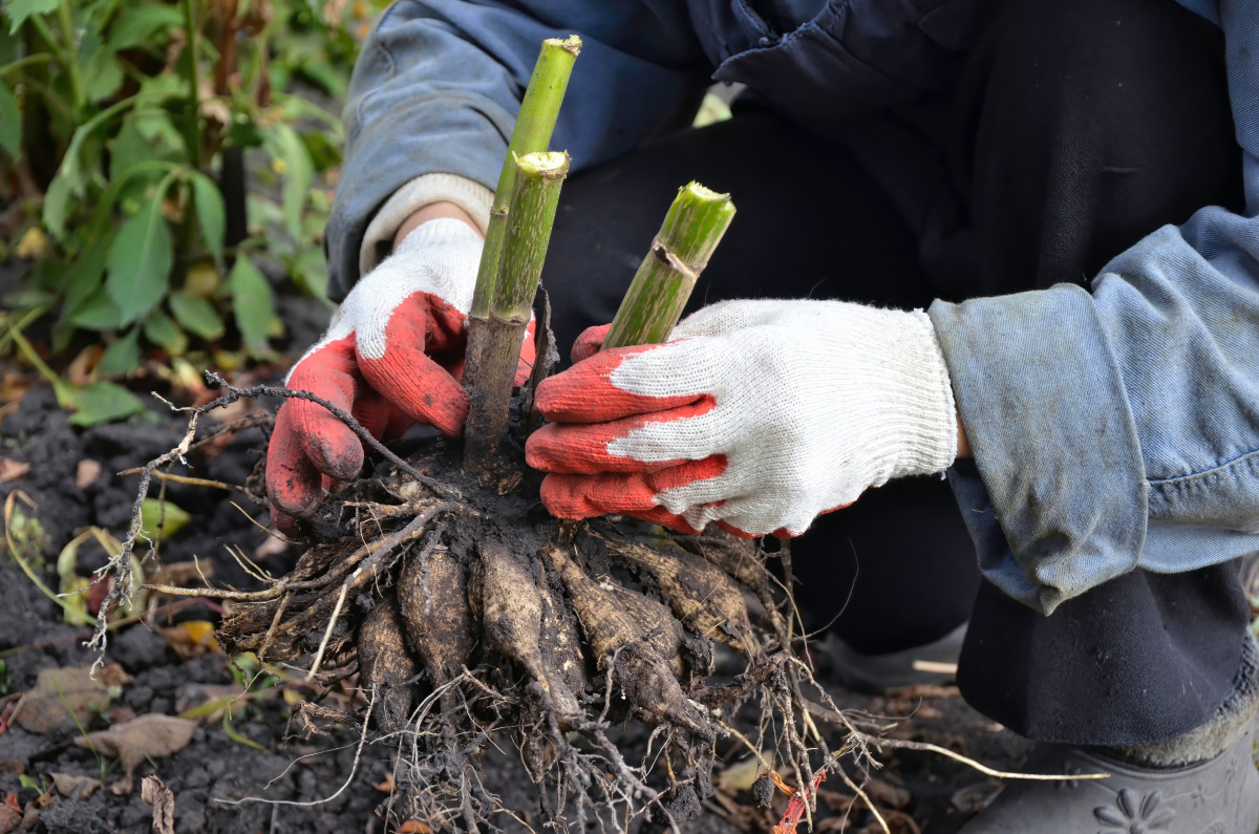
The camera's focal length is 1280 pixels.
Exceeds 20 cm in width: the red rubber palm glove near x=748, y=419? No.
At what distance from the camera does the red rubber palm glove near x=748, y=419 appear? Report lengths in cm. 50.1 cm.
